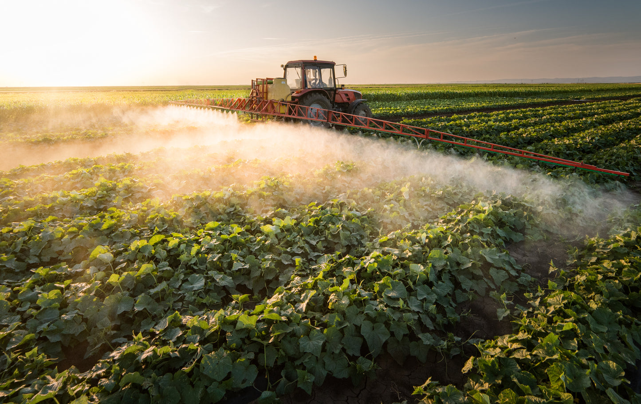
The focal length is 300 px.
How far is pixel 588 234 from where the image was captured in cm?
498

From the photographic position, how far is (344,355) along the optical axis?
9.05ft

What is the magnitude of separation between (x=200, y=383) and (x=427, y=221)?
13.7 ft

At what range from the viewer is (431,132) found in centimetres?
1311

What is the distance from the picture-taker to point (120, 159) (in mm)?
8898

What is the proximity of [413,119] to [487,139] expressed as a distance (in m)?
5.60

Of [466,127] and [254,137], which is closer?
[254,137]

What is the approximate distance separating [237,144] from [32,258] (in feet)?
22.0

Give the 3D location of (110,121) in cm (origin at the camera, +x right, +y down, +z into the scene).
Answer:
(-1336, -514, 1908)

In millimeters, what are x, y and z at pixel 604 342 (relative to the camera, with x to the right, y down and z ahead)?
(2576, 1276, 2719)

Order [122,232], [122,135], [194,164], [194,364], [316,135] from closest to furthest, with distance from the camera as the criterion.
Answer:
[194,364] → [122,232] → [194,164] → [316,135] → [122,135]

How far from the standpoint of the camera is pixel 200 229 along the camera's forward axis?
4.64m

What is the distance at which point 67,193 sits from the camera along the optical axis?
19.1ft

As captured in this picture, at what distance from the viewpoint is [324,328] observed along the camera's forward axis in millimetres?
2934

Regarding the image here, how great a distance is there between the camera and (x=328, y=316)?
2932mm

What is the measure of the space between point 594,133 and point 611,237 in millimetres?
11398

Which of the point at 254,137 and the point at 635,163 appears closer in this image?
the point at 635,163

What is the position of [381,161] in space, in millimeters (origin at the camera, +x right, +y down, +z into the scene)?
(1668, -1112, 8164)

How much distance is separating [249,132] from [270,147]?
157 inches

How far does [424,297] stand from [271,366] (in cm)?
179

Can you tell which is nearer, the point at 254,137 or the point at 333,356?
the point at 333,356

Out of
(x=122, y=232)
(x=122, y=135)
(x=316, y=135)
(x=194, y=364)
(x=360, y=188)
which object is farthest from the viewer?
(x=122, y=135)

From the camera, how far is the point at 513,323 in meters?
3.30
